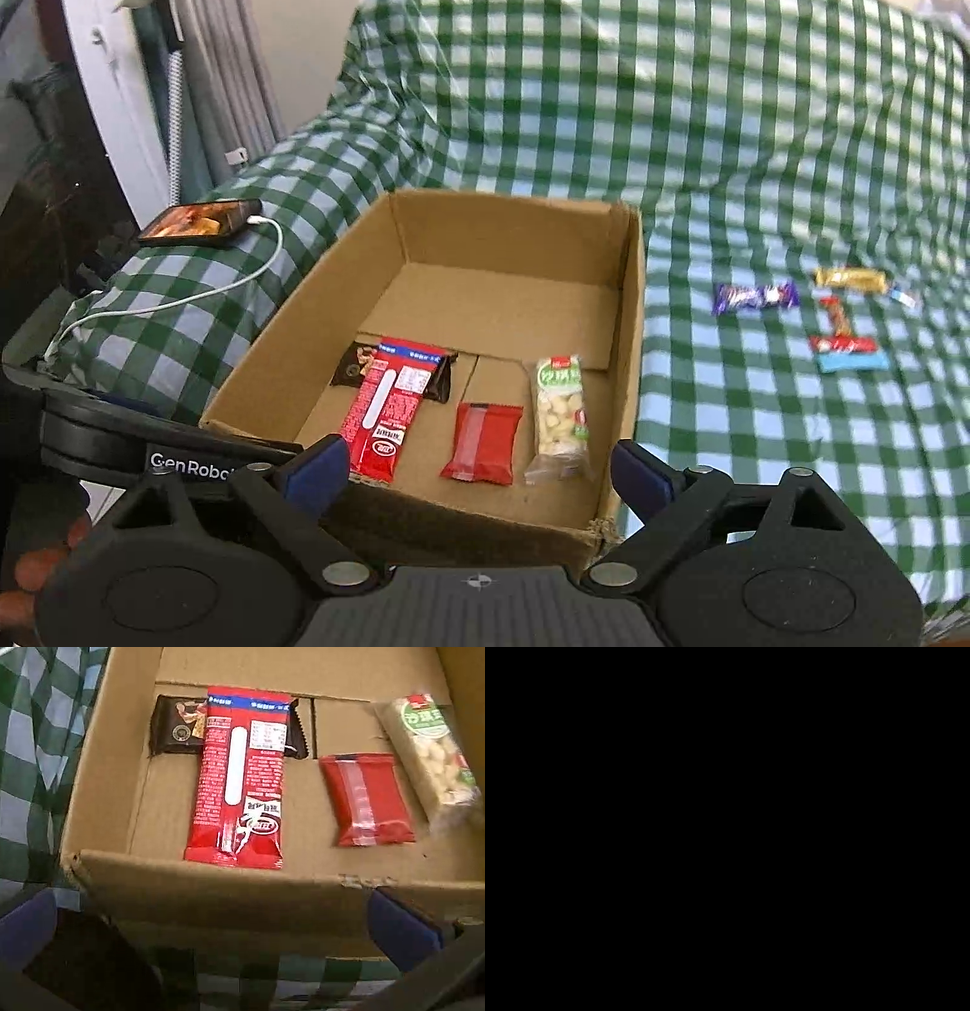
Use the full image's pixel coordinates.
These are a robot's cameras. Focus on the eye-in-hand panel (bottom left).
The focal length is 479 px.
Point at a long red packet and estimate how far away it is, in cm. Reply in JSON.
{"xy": [239, 781], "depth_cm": 33.0}
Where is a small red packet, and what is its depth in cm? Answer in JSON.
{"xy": [364, 801], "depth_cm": 32.3}
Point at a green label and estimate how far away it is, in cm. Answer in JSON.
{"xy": [424, 719], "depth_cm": 34.8}
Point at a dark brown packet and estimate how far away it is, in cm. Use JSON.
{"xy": [174, 727], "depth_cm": 36.0}
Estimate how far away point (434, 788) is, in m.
0.314
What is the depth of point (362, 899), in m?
0.218
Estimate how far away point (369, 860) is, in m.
0.314
